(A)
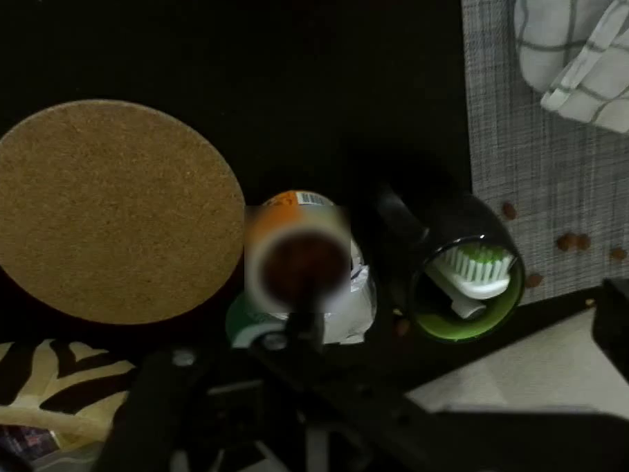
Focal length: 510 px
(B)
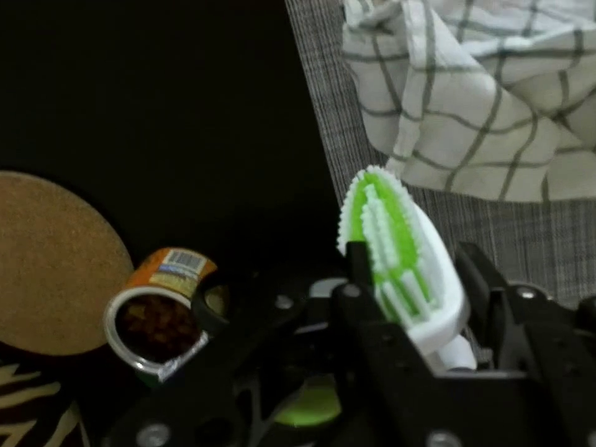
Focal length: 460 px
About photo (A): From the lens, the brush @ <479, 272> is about 33.5cm away.
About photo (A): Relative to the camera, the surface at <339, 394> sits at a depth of 8.9cm.
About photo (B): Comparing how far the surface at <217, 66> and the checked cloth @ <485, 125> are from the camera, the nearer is the checked cloth @ <485, 125>.
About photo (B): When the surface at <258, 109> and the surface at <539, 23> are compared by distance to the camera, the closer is the surface at <539, 23>.
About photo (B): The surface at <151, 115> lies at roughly 35.3cm from the camera.
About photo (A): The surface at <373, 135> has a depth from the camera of 39.8cm.
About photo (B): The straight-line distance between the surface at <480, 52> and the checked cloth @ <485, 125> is 3.9cm.
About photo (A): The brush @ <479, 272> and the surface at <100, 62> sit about 29.0cm from each other.
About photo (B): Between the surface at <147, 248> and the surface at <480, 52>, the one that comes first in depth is the surface at <480, 52>.
